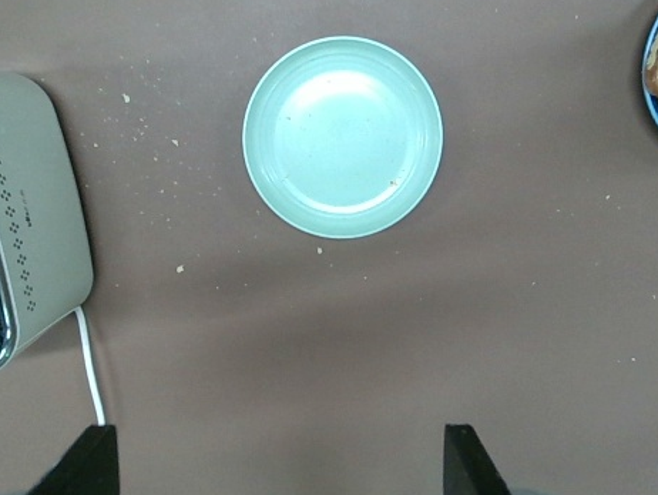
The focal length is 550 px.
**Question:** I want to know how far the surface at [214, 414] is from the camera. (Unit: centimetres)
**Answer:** approximately 63.1 centimetres

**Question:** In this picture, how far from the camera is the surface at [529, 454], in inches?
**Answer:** approximately 25.8 inches

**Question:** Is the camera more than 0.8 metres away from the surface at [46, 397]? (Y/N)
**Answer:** N

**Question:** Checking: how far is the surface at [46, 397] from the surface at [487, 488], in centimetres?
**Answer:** approximately 62.3 centimetres

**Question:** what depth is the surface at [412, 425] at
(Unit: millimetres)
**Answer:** approximately 641 millimetres

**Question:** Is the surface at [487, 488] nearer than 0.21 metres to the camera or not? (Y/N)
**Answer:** Y

